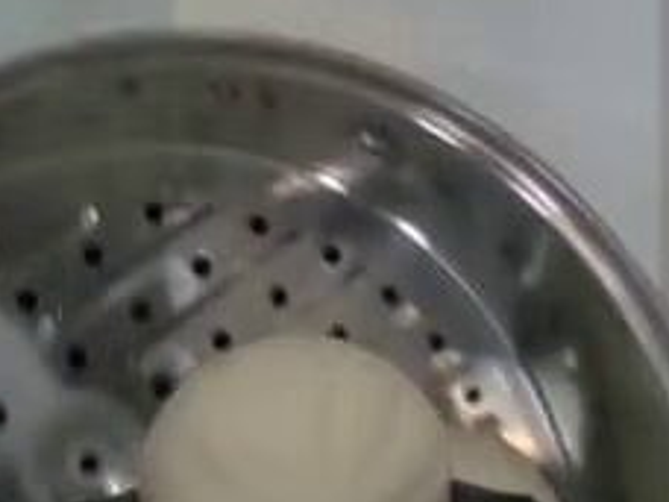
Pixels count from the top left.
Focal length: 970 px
For pixel (412, 104) versus pixel (253, 148), closer to the camera is pixel (412, 104).
The photo places pixel (588, 277) at a depth of twelve inches.
The depth of pixel (198, 259) is twelve inches.
The vector from pixel (22, 427) to pixel (198, 259) has a length of three inches.
By my estimate, pixel (632, 388) is twelve inches from the camera.
